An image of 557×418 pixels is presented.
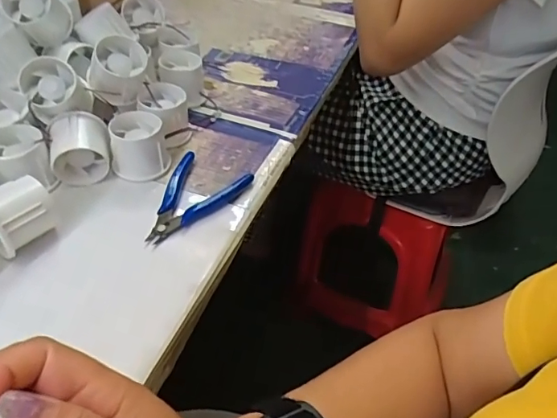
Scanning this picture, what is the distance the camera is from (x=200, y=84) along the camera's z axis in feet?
1.98

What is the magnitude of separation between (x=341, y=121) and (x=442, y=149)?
17.4 cm

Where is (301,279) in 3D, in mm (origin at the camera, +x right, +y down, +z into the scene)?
(50, 154, 1051)

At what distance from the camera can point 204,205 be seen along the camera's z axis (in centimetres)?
46.3

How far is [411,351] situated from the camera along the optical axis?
0.33 metres

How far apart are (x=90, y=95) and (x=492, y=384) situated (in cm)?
44.3

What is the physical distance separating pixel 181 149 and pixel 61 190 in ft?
0.43

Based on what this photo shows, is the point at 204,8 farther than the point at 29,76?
Yes

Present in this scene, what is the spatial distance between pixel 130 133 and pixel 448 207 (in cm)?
56.9

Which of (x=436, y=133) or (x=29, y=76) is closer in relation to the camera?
(x=29, y=76)

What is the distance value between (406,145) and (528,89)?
19.9cm

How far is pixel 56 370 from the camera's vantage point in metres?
0.20

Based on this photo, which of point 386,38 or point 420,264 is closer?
point 386,38

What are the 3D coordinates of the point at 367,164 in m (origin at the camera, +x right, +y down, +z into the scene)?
(0.151, -0.075, 0.809)

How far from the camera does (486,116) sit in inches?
29.49

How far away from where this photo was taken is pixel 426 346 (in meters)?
0.34

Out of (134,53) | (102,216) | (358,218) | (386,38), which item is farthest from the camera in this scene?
(358,218)

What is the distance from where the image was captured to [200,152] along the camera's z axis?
0.54 meters

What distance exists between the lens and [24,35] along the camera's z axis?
1.678 feet

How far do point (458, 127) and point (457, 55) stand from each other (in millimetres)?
116

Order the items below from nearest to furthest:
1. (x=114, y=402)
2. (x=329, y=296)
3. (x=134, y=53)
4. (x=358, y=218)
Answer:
1. (x=114, y=402)
2. (x=134, y=53)
3. (x=358, y=218)
4. (x=329, y=296)

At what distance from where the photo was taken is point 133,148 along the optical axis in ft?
1.57

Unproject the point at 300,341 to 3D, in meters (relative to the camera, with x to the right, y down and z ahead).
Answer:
(0.048, 0.291, 1.061)
